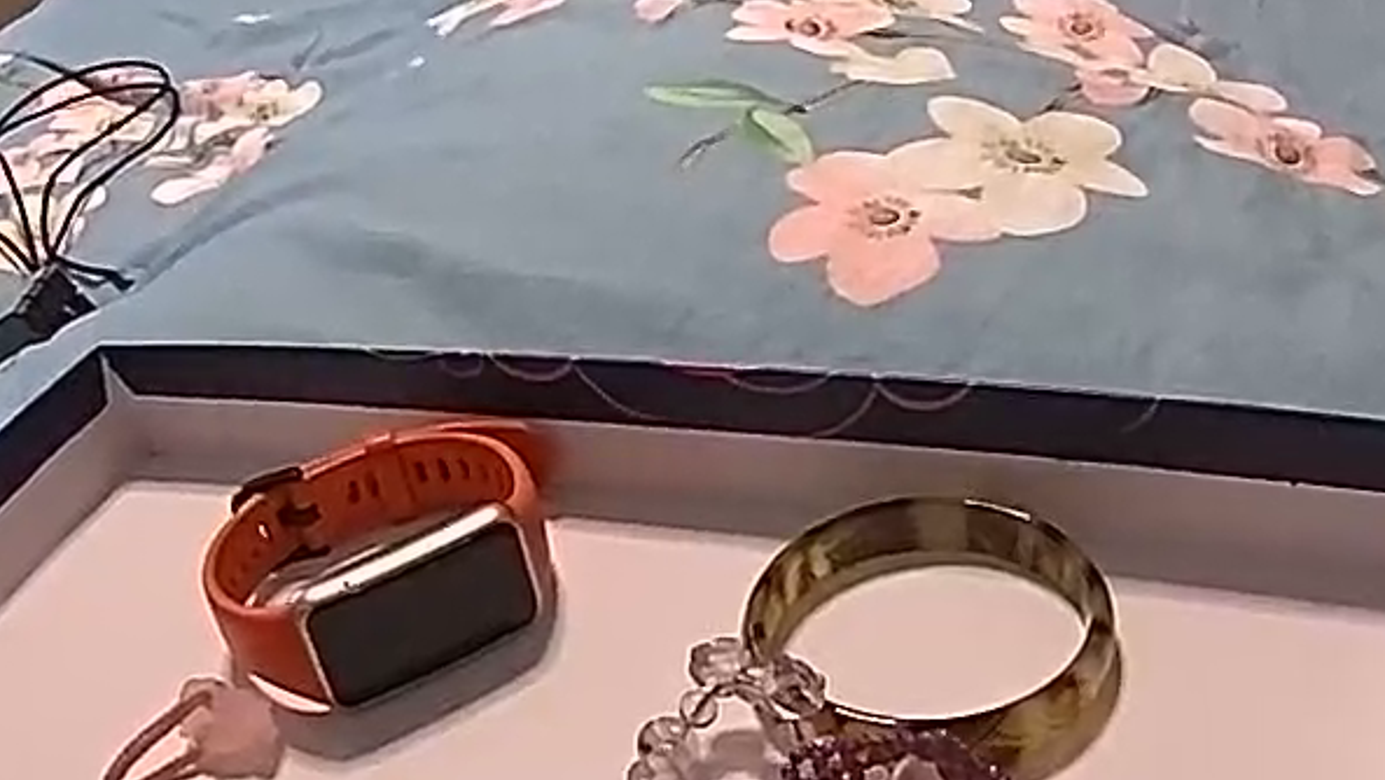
1. How wide does the orange smartwatch measure? A rough figure will do.
0.06 meters.
2. Give me the depth of the orange smartwatch. A rough figure will do.
0.24 meters.
3. Judging from the image, how far is the orange smartwatch at (x=363, y=570) from the light blue flowered blanket at (x=1257, y=22)? A rough figure will do.
0.67 meters.
4. For this image, determine the depth of the light blue flowered blanket at (x=1257, y=22). A rough figure will do.
0.70 meters.
